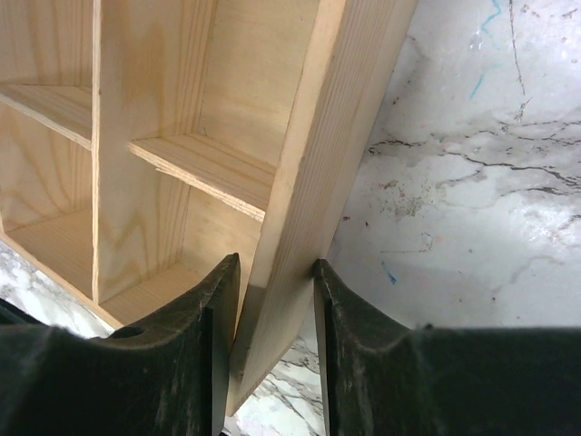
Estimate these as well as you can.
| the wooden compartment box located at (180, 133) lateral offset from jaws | left: 1.7 inches |
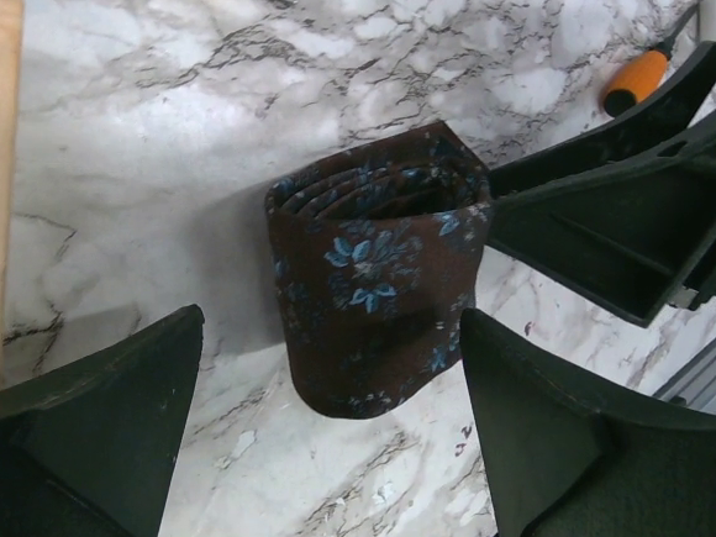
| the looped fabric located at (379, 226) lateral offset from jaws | right: 0.6 inches |
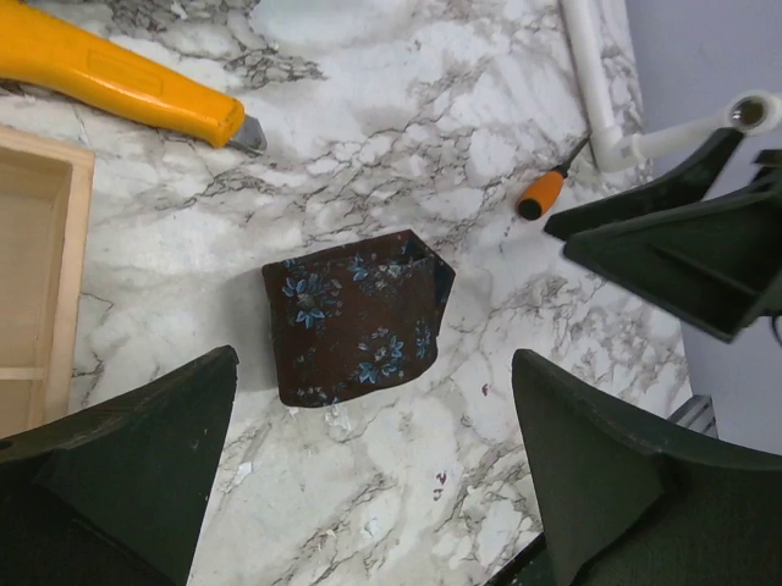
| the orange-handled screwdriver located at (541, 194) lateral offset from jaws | right: 5.5 inches |
